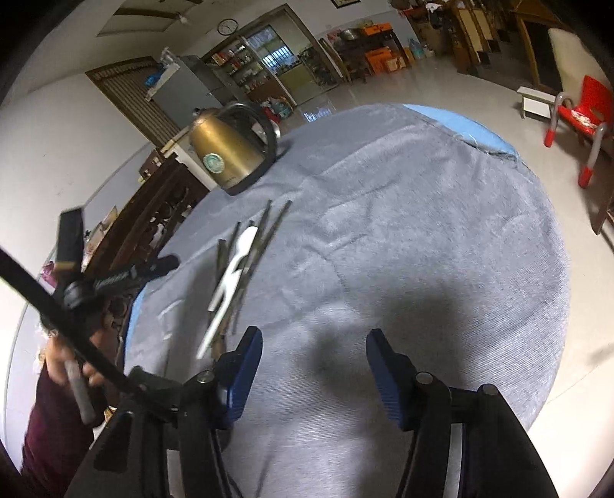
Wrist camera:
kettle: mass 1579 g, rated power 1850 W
Prompt: What is the distance between the camera and the spot seen at (154, 215) (cm)?
Response: about 68.9 cm

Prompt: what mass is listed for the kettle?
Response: 1579 g

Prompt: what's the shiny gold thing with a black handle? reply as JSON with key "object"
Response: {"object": "kettle"}

Prompt: Can you tell how much farther the camera is from point (425, 141) than from point (242, 458) (cm)?
Response: about 10.7 cm

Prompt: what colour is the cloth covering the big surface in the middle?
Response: grey

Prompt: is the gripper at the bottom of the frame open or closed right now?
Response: The gripper is open.

